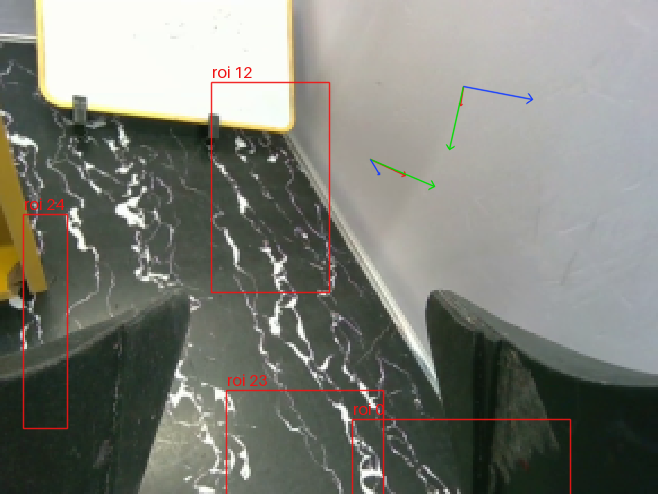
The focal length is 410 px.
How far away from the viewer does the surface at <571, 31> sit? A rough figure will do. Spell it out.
three hundred four millimetres
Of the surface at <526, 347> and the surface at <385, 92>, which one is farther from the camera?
the surface at <385, 92>
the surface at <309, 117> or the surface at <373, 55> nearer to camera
the surface at <373, 55>
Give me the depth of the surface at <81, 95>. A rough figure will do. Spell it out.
four hundred forty-four millimetres
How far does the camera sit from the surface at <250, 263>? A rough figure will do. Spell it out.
four hundred forty-six millimetres
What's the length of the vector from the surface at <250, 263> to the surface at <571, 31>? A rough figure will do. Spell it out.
three hundred fifty-five millimetres
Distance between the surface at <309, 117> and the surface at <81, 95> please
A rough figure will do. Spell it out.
three hundred one millimetres
